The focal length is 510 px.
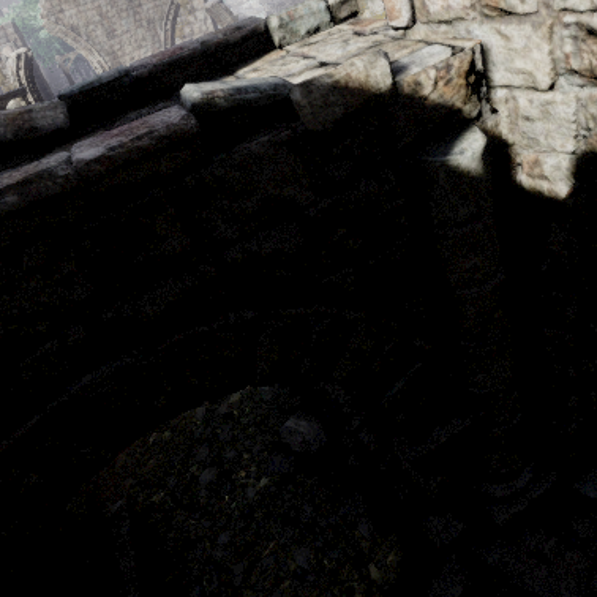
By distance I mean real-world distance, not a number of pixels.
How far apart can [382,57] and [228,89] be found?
83 cm

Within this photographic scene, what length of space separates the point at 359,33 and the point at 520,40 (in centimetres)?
138

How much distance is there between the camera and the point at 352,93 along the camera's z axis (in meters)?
2.53

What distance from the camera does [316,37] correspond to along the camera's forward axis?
3891 mm

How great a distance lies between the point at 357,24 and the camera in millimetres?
3831

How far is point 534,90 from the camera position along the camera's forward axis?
275cm

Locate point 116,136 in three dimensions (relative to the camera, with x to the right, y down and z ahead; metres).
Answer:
(-0.84, -0.77, 2.30)

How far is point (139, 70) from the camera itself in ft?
12.0

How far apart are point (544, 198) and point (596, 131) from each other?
601 millimetres

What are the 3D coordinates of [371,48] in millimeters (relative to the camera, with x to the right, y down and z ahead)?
(504, -1713, 3187)

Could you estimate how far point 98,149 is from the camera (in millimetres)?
2225

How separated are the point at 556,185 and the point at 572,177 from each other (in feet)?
0.40

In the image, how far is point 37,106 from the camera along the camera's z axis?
358 centimetres

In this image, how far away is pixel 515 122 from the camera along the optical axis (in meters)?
2.97

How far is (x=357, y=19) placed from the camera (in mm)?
3965

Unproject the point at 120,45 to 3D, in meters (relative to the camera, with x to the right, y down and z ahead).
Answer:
(-7.54, -10.93, 20.55)

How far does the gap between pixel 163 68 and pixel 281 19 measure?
40.8 inches
